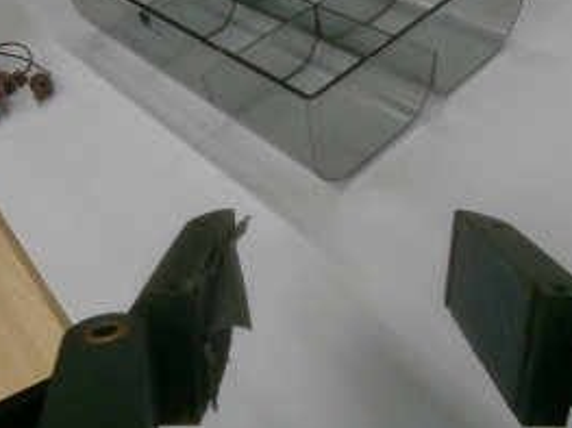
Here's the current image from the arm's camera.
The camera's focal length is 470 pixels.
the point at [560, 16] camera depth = 21.4 centimeters
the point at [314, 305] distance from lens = 14.4 centimeters
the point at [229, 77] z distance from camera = 16.1 centimeters
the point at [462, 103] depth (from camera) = 18.8 centimeters
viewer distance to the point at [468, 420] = 11.9 centimeters
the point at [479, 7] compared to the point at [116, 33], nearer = The point at [479, 7]
